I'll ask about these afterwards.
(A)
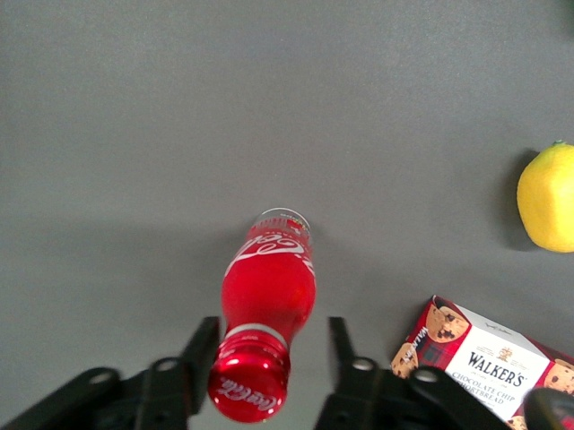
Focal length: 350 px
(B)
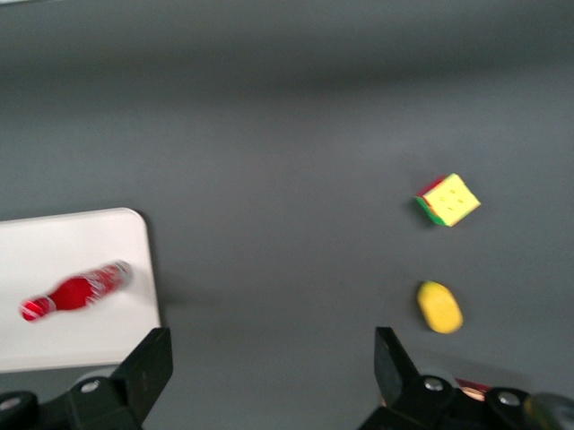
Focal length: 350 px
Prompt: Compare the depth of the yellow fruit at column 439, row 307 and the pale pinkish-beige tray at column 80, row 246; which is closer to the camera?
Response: The yellow fruit

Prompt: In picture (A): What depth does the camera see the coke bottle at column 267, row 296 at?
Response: 16.4 cm

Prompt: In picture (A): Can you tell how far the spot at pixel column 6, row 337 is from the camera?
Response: 31.6 cm

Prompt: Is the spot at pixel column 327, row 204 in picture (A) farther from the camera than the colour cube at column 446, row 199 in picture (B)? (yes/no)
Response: No

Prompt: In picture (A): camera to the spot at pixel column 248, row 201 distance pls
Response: 28.9 cm

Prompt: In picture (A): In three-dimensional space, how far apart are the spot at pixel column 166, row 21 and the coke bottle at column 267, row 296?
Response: 22.5 cm

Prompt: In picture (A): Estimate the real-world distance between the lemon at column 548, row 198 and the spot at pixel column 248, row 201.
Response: 22.7 cm

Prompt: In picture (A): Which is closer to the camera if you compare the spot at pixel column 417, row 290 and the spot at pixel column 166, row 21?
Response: The spot at pixel column 166, row 21

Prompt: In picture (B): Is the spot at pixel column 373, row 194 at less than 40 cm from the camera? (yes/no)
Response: No

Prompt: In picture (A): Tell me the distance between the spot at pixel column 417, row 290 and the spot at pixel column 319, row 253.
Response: 9.5 cm

